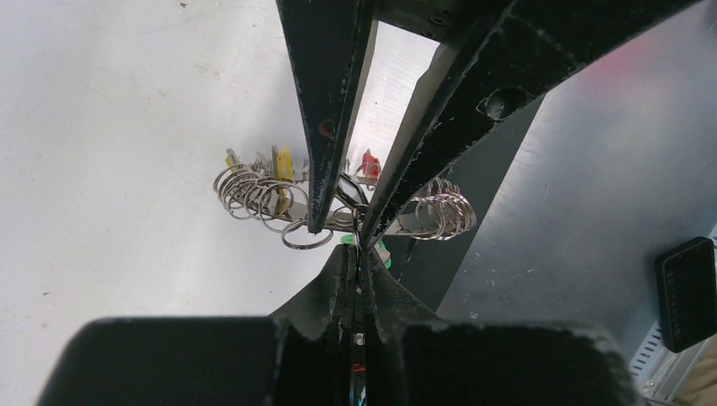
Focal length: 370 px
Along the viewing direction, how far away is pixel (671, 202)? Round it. The depth is 47 cm.
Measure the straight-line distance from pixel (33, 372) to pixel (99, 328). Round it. They're about 49 cm apart.
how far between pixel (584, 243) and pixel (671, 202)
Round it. That's roughly 13 cm.
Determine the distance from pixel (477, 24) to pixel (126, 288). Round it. Straight line: 42 cm.
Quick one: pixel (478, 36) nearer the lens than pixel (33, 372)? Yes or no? yes
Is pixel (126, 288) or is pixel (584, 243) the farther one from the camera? Pixel (584, 243) sits farther back.
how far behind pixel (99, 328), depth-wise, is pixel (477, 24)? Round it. My estimate is 3 cm.
